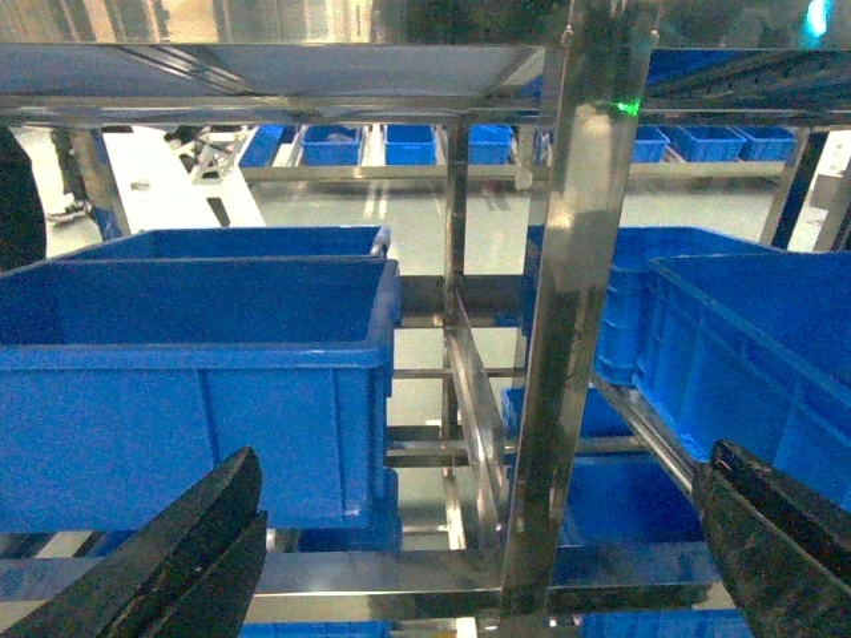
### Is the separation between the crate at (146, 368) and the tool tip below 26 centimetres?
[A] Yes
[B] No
B

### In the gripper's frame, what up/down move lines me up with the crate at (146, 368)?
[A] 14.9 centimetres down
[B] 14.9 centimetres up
A

